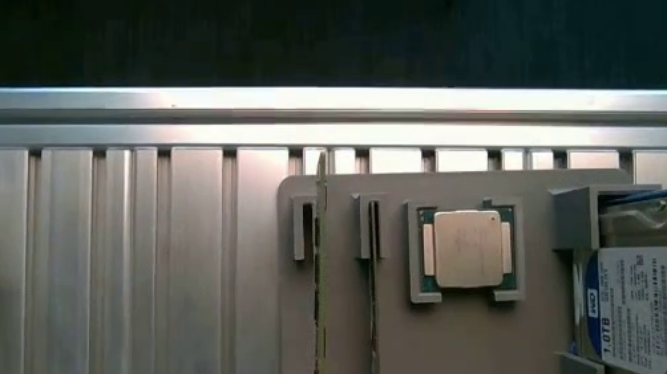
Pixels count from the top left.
### If you numbered the hard drive and the square silver processor from right to left, which would get number 1: the square silver processor or the hard drive?
the hard drive

### If the arms must not cross, with one working from the image's left and the other from its right, which object goes to the left arm, the hard drive or the square silver processor?
the square silver processor

### Counting pixel rows from the top of the image, which of the square silver processor or the hard drive has the lower row index?
the square silver processor

